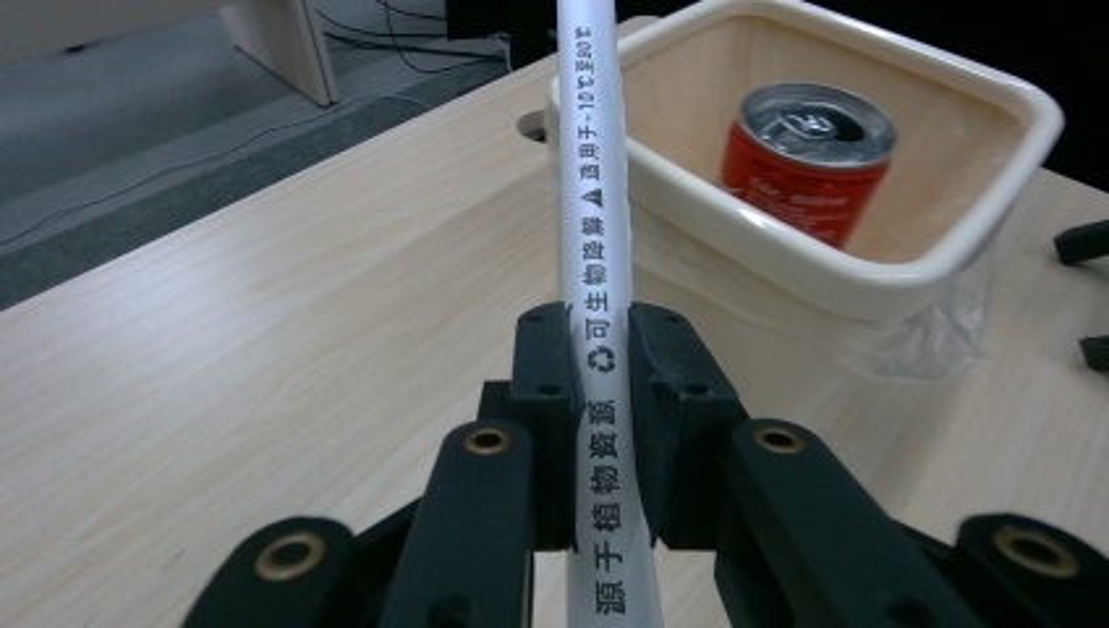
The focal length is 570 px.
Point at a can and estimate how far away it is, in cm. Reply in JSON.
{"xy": [809, 134], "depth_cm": 19.4}
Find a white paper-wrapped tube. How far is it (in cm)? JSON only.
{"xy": [610, 579], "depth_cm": 7.8}
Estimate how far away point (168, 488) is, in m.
0.259
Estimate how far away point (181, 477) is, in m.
0.263
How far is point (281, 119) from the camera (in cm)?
159.4
